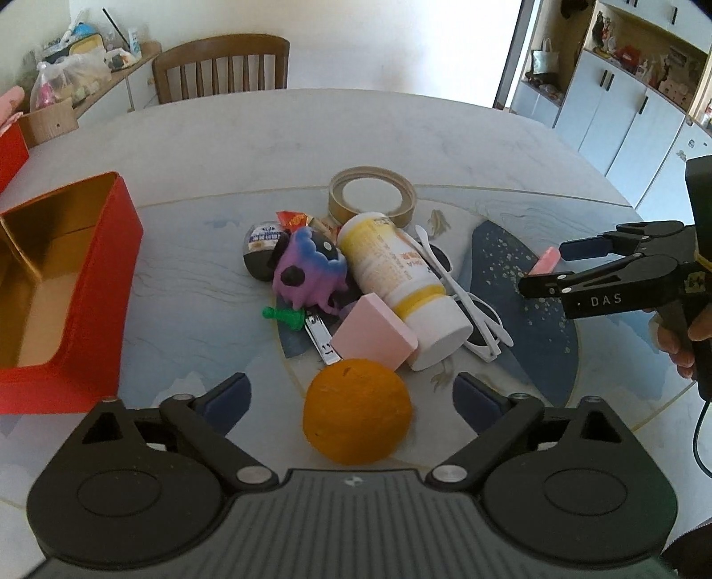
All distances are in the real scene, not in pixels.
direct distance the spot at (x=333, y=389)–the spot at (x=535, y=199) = 34.0 centimetres
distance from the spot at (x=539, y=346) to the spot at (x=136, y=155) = 49.1 centimetres
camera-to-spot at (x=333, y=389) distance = 14.4 centimetres
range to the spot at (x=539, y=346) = 22.2 centimetres
